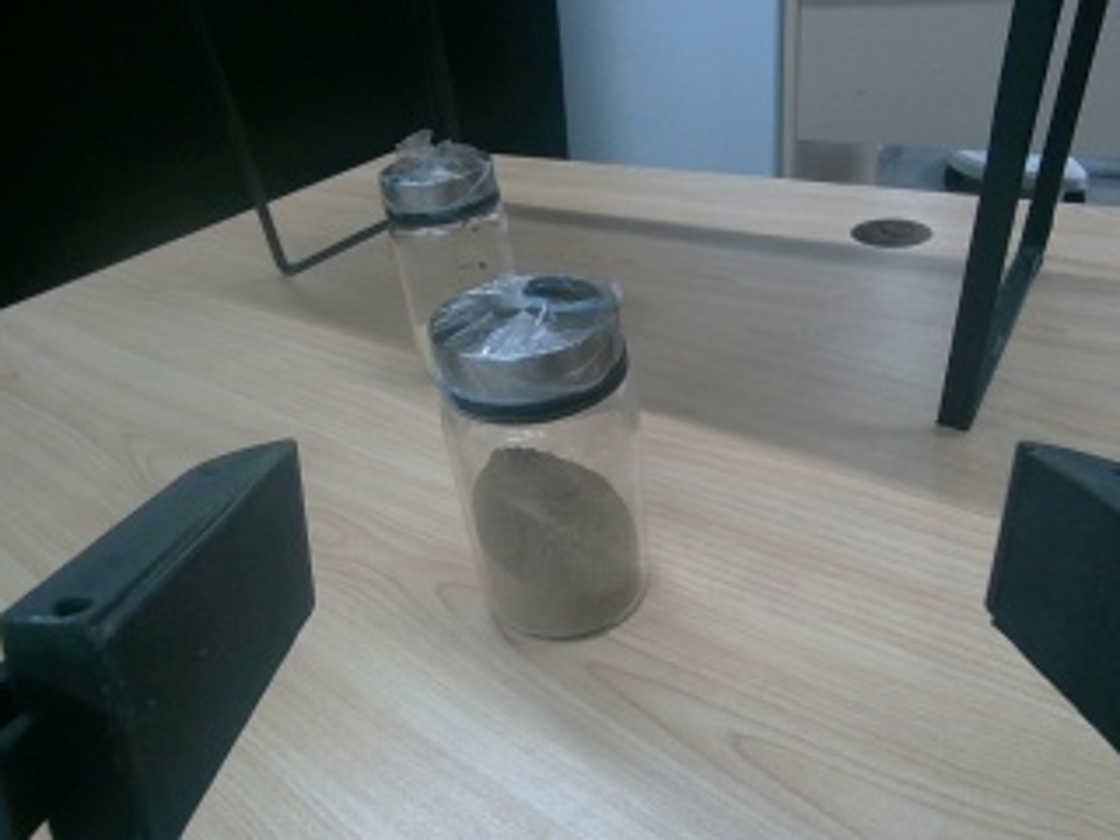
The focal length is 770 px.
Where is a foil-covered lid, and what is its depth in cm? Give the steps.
Pixel: (526, 334)
Edges: (435, 350), (624, 350)
Apparent size = 624 − 435 = 189 px
Actual size ≈ 5.5 cm
Distance from the camera = focal length × actual size ÷ apparent size = 770 × 5.5 ÷ 189 = 22.4 cm
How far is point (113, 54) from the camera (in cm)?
96.1
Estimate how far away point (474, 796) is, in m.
0.226
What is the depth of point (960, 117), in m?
1.542
